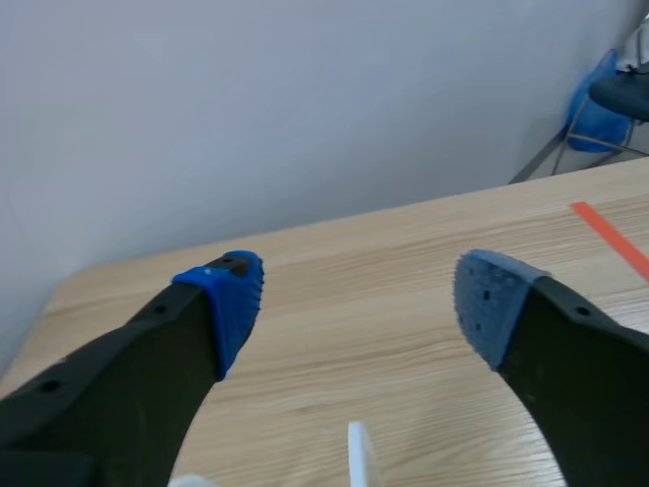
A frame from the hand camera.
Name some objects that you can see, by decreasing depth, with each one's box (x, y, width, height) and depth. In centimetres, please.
- blue plastic bag: [566, 50, 66, 102], 163.9 cm
- black chair: [552, 59, 97, 117], 127.7 cm
- red tape strip: [571, 201, 78, 82], 39.0 cm

